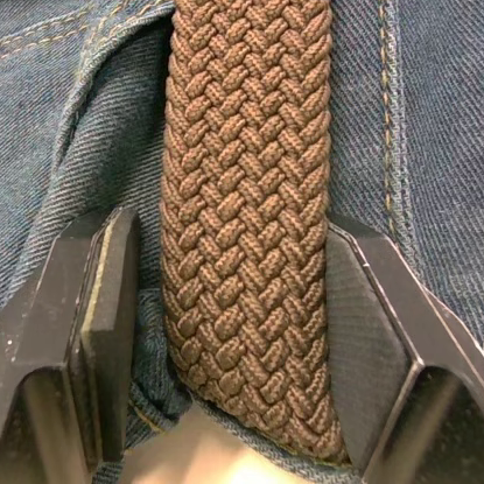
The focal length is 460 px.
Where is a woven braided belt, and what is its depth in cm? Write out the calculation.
Location: (244, 203)
Opposite edges: (163, 196), (327, 191)
Size in pixels = sqrt((327 - 163)^2 + (196 - 191)^2) = 164 px
Actual size: about 2.9 cm
Distance from the camera = focal length * actual size / size in pixels = 460 * 2.9 / 164 = 8.1 cm
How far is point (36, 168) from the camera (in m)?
0.110
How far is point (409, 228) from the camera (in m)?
0.091
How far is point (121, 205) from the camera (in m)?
0.092
